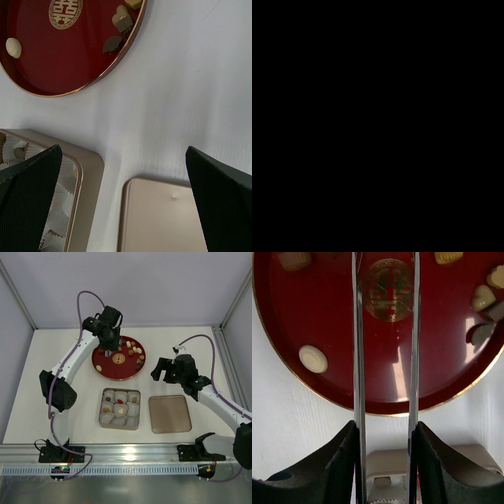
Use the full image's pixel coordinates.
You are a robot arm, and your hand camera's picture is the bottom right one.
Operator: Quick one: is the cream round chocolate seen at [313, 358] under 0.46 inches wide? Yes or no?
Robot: no
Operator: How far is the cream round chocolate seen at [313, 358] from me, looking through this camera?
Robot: around 31.2 centimetres
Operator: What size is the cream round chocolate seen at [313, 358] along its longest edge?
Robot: around 3.9 centimetres
